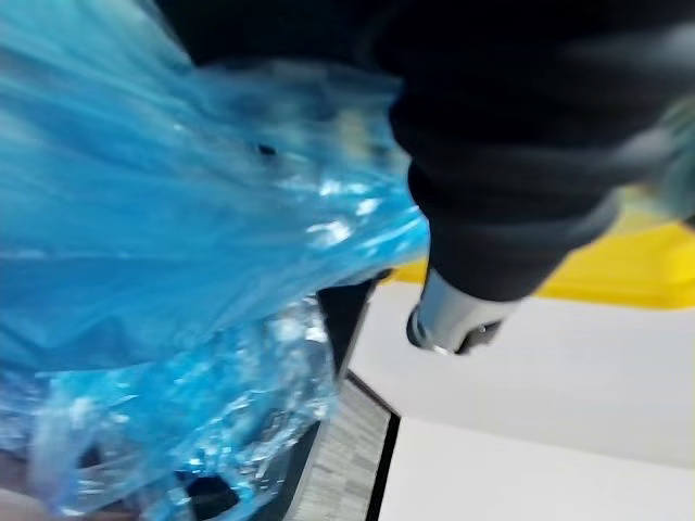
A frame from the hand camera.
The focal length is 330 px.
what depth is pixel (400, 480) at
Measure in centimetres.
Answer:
101.5 cm
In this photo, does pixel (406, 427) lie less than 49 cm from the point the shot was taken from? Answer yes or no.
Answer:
no
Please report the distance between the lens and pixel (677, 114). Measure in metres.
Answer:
0.050 m
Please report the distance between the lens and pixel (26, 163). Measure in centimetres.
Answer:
7.8 cm
